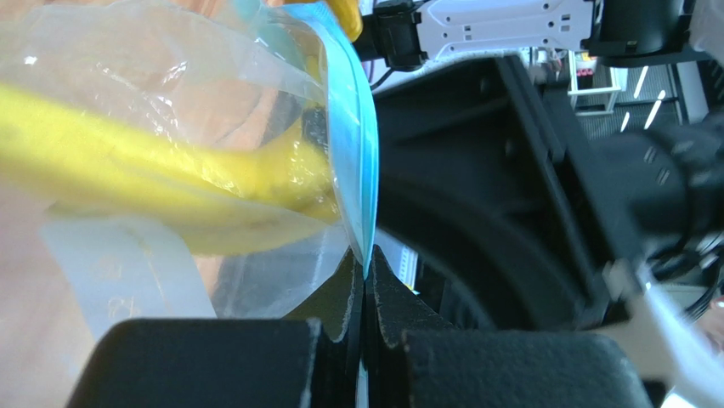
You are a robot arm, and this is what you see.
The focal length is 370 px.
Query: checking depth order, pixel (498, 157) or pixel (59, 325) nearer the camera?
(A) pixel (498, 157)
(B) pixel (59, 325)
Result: A
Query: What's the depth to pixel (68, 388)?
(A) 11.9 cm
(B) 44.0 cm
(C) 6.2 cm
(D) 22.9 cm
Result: D
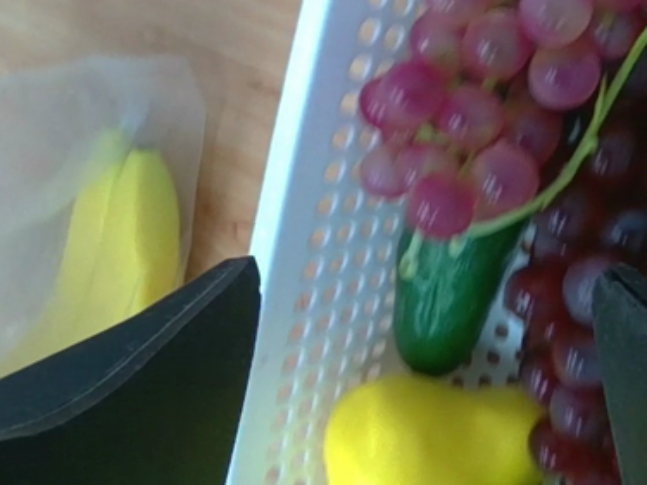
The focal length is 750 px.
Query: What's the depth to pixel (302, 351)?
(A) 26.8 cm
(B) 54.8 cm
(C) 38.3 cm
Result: A
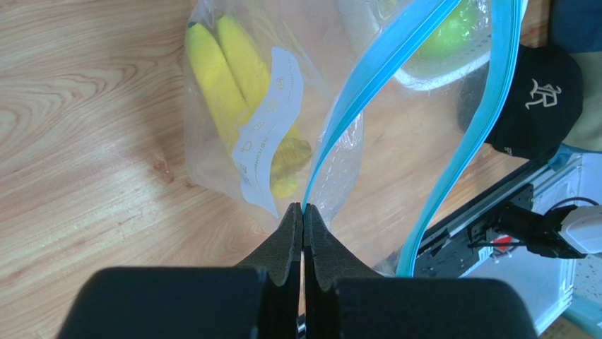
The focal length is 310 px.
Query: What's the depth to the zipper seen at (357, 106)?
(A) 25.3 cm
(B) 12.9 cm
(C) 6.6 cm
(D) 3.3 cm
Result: B
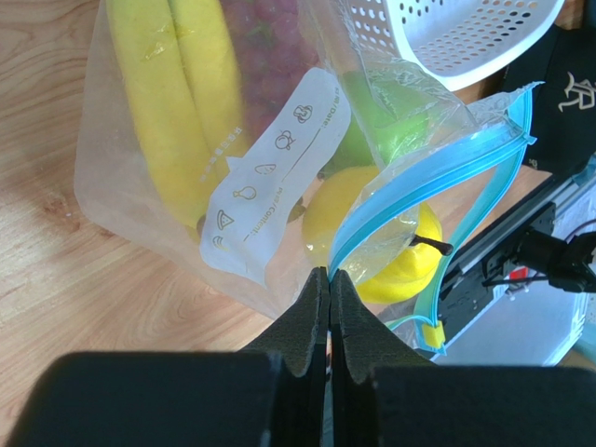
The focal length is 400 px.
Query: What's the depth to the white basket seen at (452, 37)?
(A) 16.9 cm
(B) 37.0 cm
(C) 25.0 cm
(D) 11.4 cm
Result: B
